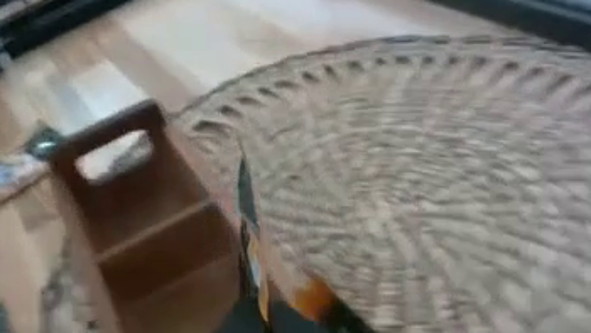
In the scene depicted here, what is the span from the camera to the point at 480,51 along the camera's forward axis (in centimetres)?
39.8

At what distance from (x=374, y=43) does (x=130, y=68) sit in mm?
211

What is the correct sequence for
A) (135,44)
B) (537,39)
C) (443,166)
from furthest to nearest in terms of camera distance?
1. (135,44)
2. (537,39)
3. (443,166)

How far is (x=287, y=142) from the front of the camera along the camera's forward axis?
0.358 meters

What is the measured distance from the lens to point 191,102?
415mm

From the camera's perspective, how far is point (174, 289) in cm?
26.4

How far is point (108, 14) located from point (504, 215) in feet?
1.559

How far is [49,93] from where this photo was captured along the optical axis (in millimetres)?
481

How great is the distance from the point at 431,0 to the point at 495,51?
0.318 feet

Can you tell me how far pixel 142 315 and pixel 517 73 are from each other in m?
0.272

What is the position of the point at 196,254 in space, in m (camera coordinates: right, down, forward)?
(-0.048, 0.043, 0.261)

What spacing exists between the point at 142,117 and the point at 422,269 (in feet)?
0.539

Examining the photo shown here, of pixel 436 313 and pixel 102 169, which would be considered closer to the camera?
pixel 436 313

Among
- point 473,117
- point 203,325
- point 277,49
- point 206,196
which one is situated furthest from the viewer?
point 277,49

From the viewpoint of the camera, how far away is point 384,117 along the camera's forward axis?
14.25 inches

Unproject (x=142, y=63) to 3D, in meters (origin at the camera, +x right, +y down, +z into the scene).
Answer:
(-0.138, -0.092, 0.488)

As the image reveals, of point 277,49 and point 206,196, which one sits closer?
point 206,196

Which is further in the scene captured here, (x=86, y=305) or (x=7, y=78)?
(x=7, y=78)

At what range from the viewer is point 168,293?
26.3 cm

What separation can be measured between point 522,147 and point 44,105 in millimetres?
375

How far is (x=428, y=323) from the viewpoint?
245 millimetres

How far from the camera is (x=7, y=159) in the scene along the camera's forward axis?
0.403 m

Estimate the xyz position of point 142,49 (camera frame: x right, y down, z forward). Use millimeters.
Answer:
(-143, -109, 509)
